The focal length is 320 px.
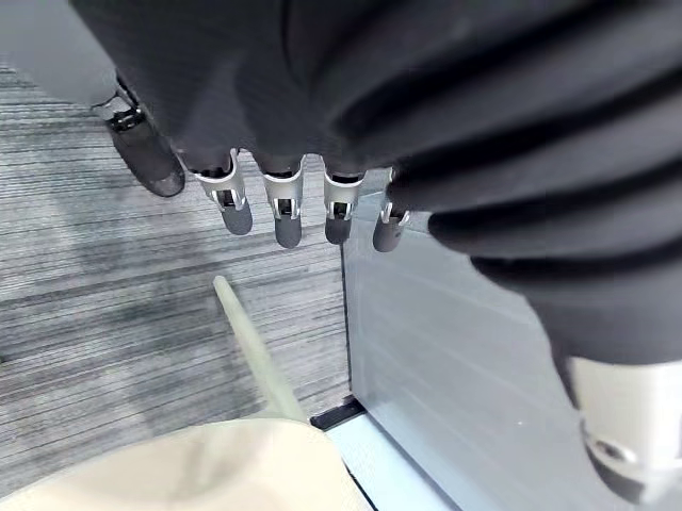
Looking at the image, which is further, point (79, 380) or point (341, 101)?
point (79, 380)

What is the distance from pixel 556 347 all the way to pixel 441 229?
0.146 ft

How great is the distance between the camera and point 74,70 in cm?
16.5

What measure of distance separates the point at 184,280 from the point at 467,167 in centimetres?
64.6

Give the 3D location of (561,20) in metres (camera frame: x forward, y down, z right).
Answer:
(0.044, -0.034, 0.029)

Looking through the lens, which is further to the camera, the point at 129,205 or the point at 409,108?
the point at 129,205

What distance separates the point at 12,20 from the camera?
0.131m

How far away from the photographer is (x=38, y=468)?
58.9 centimetres

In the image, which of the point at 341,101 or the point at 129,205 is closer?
the point at 341,101

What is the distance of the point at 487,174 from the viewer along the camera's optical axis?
0.063 m

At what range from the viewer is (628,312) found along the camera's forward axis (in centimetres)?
6.4

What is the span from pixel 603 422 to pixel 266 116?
125 mm

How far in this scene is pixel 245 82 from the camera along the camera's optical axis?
67 millimetres

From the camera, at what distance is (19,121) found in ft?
1.494

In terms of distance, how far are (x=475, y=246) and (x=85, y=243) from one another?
2.141 ft

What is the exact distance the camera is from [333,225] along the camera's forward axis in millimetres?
192

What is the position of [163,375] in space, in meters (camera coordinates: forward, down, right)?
(0.644, 0.217, -0.370)
